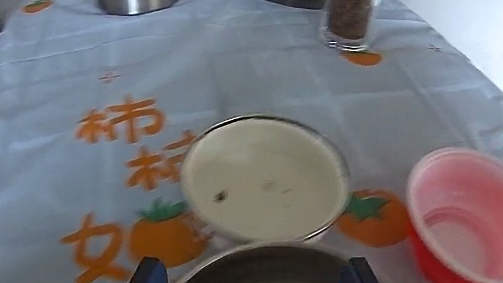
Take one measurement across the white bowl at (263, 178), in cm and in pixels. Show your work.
Real size ≈ 10.4 cm
Opposite edges: (182, 179), (348, 179)
Size in pixels = 348 - 182 = 166 px
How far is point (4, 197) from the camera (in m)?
0.271
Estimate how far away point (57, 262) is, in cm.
23.9
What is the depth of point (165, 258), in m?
0.247
